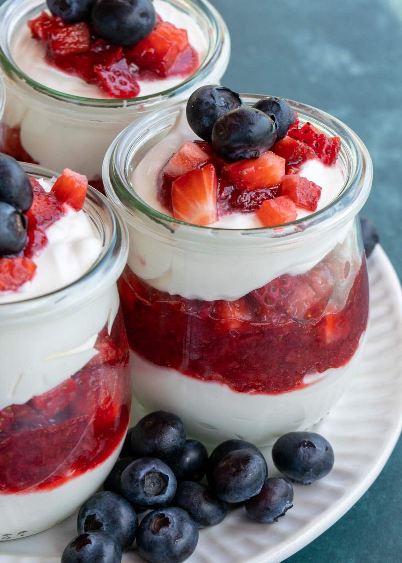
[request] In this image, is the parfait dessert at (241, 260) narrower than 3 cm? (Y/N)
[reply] N
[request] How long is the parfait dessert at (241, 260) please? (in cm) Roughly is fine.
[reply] Roughly 9 cm
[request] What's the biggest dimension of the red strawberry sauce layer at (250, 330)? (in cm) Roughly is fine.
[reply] Roughly 6 cm
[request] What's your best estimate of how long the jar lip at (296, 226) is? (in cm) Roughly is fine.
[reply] Roughly 7 cm
